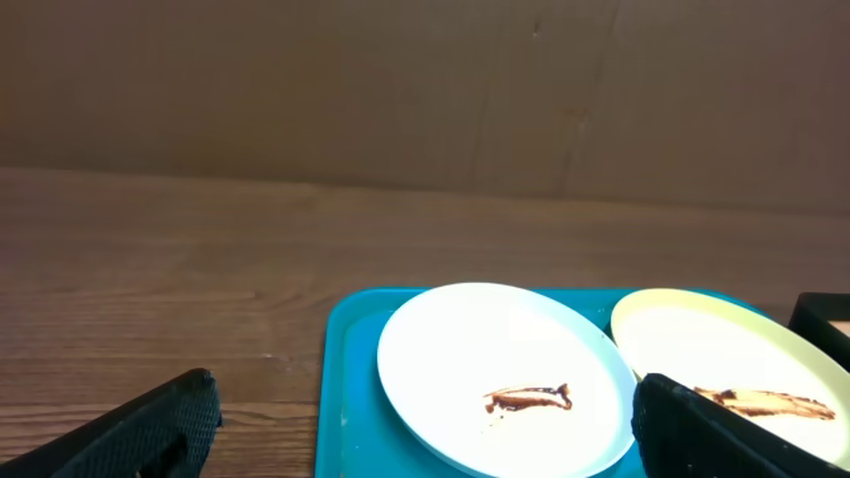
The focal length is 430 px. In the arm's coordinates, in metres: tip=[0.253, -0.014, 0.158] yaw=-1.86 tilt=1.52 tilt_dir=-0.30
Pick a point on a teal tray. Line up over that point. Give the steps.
Teal tray: at (367, 445)
Spot straight below the gripper: below the image
Gap right in the image ≈ -0.015 m
Gap up in the image ≈ 0.102 m
Image right, in the arm's axes = (cos(yaw), sin(yaw)) = (cos(-1.86), sin(-1.86)) = (-0.285, -0.958)
Image up, in the arm's axes = (-sin(yaw), cos(yaw)) = (0.958, -0.285)
Move = gap right × image right + gap up × image up = -0.015 × (-0.285, -0.958) + 0.102 × (0.958, -0.285) = (0.102, -0.015) m
Goal = tip + move = (0.253, -0.014) + (0.102, -0.015) = (0.355, -0.029) m
Length of the move = √(0.102² + (-0.015)²) = 0.103 m
Lined up to begin with (within 0.02 m)? 0.103 ≥ 0.02, so no
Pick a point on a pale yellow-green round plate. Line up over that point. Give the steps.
Pale yellow-green round plate: at (688, 337)
Spot straight below the gripper: below the image
Gap right in the image ≈ 0.259 m
Gap up in the image ≈ 0.227 m
Image right, in the arm's axes = (cos(yaw), sin(yaw)) = (cos(-1.86), sin(-1.86)) = (-0.285, -0.958)
Image up, in the arm's axes = (-sin(yaw), cos(yaw)) = (0.958, -0.285)
Move = gap right × image right + gap up × image up = 0.259 × (-0.285, -0.958) + 0.227 × (0.958, -0.285) = (0.144, -0.313) m
Goal = tip + move = (0.253, -0.014) + (0.144, -0.313) = (0.397, -0.327) m
Length of the move = √(0.144² + (-0.313)²) = 0.345 m
Lined up to begin with (within 0.02 m)? 0.345 ≥ 0.02, so no
